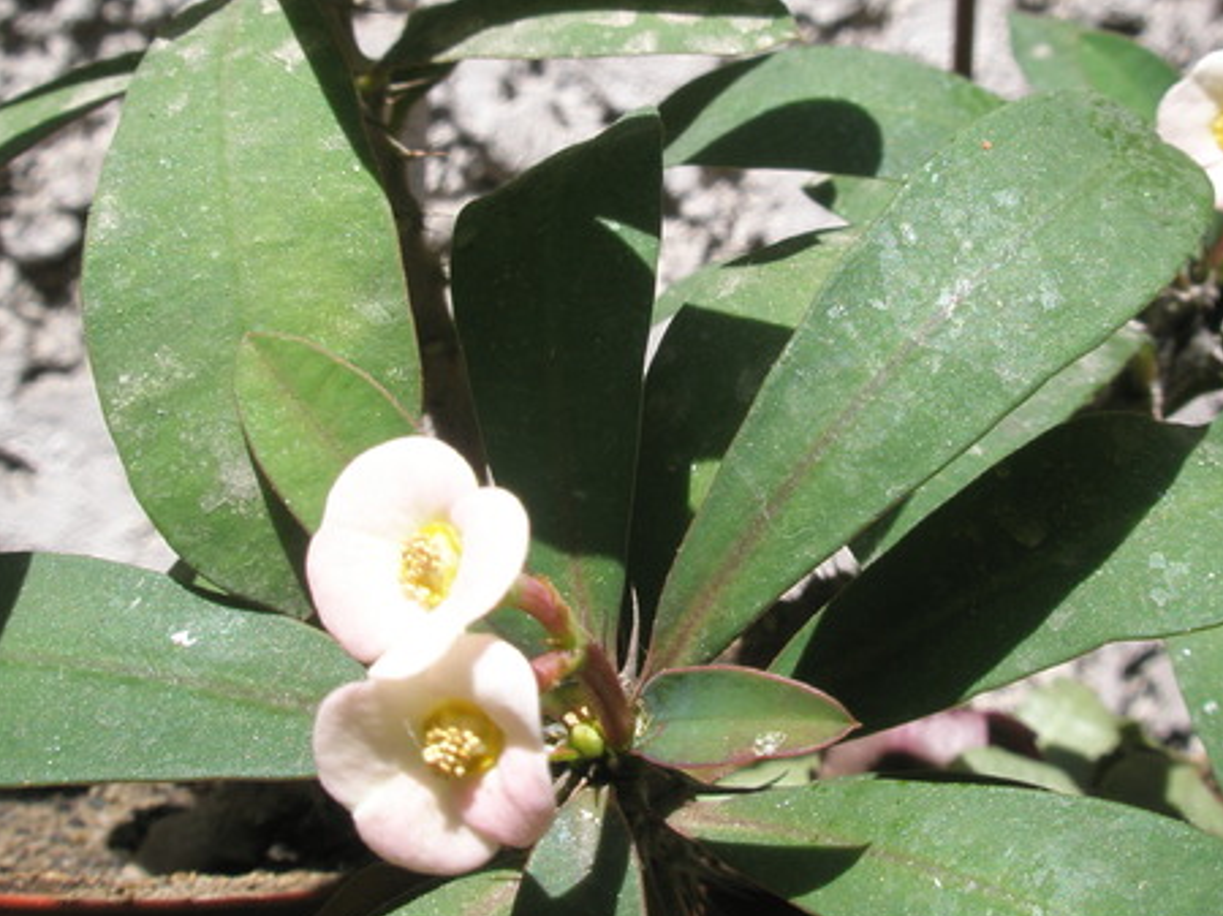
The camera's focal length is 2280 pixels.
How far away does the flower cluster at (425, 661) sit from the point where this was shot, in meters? around 0.259 m
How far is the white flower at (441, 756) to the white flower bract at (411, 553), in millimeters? around 27 mm
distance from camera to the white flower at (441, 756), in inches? around 10.5 in
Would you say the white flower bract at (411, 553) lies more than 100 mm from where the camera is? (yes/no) yes
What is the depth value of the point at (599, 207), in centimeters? around 33.1 cm
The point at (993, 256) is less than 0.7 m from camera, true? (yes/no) yes
